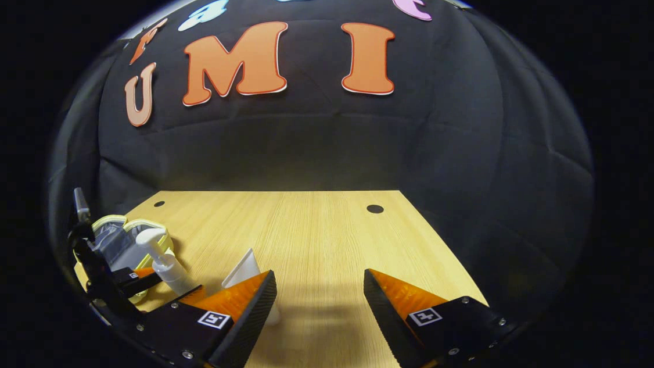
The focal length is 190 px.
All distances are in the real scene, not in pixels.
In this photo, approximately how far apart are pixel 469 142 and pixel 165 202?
4.029ft

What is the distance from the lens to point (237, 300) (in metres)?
0.088

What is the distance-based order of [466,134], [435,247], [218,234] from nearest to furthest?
[435,247] < [218,234] < [466,134]

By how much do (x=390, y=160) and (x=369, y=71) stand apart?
35.9 centimetres

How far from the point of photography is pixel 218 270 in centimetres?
32.0

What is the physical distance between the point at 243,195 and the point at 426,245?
2.108ft

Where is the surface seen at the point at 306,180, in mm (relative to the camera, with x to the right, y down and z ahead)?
(-75, -15, 684)

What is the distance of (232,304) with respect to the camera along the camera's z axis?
0.081 metres

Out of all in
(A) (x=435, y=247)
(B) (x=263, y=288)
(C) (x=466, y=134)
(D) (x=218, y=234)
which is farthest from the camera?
(C) (x=466, y=134)

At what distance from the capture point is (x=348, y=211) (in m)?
0.576

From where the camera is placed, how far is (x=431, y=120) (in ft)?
1.873

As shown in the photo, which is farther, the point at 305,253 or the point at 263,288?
the point at 305,253

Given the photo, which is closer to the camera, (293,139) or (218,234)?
(218,234)

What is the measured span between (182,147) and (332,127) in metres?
0.578

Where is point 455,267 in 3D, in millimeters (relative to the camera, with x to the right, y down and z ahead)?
(300, 209, 315)

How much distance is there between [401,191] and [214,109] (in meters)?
0.794

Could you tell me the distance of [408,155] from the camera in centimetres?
64.9

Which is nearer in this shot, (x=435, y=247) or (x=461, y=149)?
(x=435, y=247)

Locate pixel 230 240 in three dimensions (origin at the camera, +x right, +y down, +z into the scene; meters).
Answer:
(-0.251, 0.167, 0.425)

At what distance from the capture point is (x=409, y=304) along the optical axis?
84 mm

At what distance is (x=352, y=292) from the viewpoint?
28.8 cm

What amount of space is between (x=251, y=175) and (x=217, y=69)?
46.4cm

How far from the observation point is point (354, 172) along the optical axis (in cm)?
67.7
